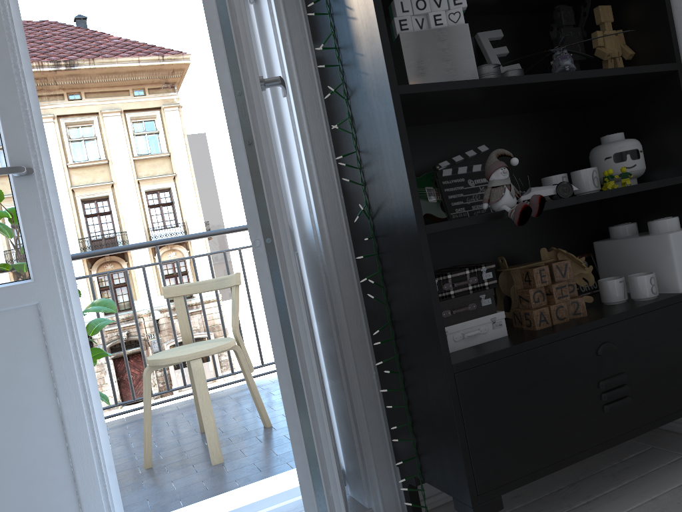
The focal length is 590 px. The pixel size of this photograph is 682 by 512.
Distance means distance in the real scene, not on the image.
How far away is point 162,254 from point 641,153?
74.8ft

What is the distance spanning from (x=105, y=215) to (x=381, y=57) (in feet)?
75.6

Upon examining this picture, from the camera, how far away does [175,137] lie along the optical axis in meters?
23.5

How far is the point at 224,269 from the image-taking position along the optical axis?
44.4m

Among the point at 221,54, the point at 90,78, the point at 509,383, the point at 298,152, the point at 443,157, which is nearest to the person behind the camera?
the point at 221,54

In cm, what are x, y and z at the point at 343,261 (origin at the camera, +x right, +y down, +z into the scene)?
(1, 0, 157)

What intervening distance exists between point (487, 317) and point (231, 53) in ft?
2.73

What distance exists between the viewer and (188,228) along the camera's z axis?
923 inches

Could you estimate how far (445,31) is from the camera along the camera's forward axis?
4.45 feet

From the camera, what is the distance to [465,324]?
1402mm

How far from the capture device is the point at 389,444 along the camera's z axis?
1.59 m

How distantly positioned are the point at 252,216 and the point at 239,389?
2.70m

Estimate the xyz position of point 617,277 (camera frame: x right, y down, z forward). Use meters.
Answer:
(0.76, 0.05, 1.62)

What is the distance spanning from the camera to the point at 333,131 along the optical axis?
154 cm

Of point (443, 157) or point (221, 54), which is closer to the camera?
point (221, 54)

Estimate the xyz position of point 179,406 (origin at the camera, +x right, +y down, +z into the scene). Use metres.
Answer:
(-0.95, 0.86, 3.48)

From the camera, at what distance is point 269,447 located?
2370 mm

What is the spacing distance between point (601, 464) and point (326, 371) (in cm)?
84

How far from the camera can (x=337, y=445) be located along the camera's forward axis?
5.61ft

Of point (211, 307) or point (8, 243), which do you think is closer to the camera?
point (8, 243)

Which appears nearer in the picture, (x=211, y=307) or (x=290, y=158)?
(x=290, y=158)

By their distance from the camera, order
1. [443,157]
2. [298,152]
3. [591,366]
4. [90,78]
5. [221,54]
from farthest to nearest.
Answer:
1. [90,78]
2. [443,157]
3. [298,152]
4. [591,366]
5. [221,54]

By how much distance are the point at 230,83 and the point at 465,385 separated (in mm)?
780
